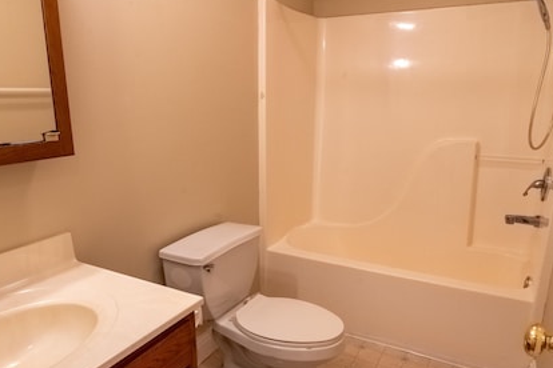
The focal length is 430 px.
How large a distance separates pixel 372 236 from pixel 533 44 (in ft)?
4.76

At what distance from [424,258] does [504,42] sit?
136 centimetres

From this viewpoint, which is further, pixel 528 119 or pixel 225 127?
pixel 528 119

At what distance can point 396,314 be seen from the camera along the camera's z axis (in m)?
2.27

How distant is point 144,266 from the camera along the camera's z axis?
172 centimetres

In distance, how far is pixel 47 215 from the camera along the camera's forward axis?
1323mm

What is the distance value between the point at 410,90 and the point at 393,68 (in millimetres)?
177

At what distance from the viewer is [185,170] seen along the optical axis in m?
1.89

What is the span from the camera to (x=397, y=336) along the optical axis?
2293 millimetres

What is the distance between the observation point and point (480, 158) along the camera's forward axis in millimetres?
2654

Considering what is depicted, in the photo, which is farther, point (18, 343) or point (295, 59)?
point (295, 59)

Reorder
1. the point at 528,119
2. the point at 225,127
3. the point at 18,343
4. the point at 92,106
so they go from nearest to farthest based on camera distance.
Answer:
the point at 18,343 < the point at 92,106 < the point at 225,127 < the point at 528,119

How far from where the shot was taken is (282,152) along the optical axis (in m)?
2.64

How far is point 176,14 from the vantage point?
1.80 m

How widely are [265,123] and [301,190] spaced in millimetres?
703

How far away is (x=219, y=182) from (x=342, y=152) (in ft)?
3.86

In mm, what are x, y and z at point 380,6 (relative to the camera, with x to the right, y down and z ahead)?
(646, -1113, 2790)

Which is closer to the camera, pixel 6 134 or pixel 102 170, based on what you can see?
pixel 6 134

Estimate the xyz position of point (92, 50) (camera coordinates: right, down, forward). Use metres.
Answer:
(-0.62, -0.45, 1.45)

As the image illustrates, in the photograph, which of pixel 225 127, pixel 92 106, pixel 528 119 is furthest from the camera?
pixel 528 119

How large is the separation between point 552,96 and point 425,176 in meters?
0.79

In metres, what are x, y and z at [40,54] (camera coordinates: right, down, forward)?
(-0.68, -0.37, 1.23)

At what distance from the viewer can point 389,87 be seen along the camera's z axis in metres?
2.83
